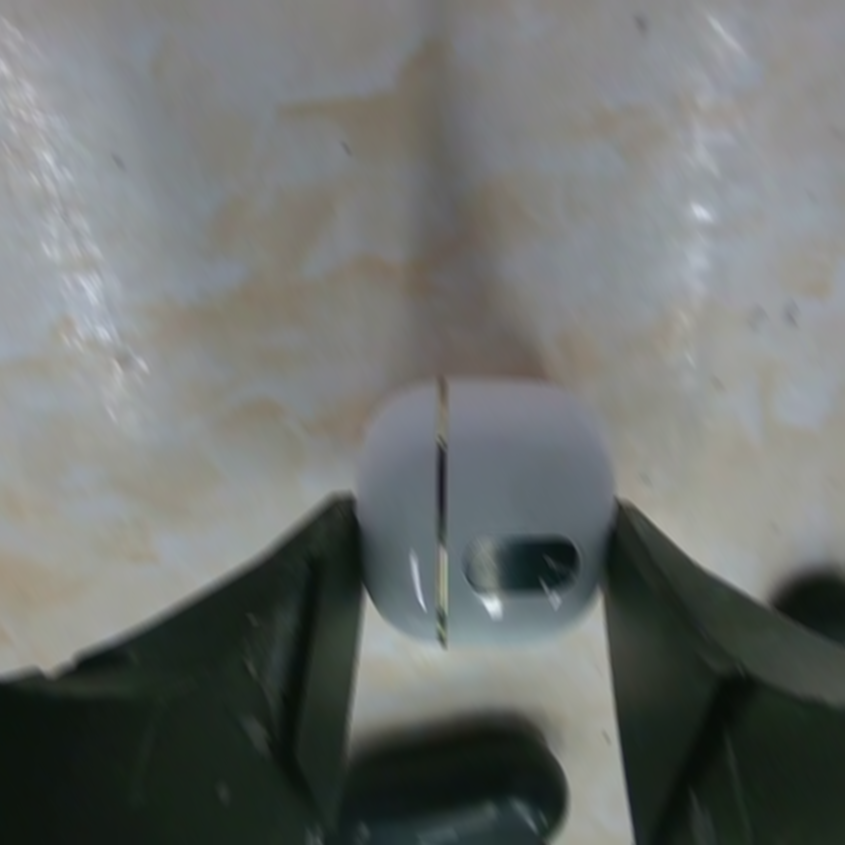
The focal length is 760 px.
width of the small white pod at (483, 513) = 4.2 centimeters
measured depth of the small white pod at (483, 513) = 12.0 centimeters
